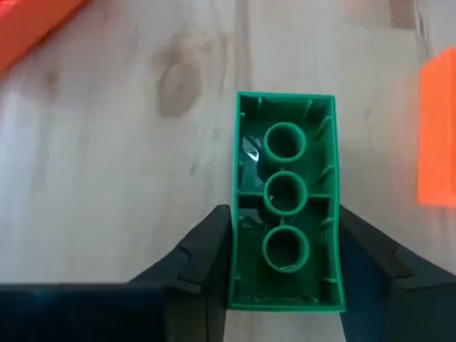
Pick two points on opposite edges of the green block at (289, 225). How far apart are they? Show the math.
True size ≈ 6.5 cm
Edges: (286, 311), (294, 94)
Size in pixels = √((294 - 286)² + (311 - 94)²) = 217 px
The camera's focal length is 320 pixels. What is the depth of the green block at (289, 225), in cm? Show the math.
Depth = focal length · true size / size in pixels = 320 · 6.5 / 217 = 9.6 cm
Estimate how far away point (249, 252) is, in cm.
9.6
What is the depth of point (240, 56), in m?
0.15
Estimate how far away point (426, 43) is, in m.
0.16
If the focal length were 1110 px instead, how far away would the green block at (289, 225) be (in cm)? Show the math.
Depth = focal length · true size / size in pixels = 1110 · 6.5 / 217 = 33.2 cm
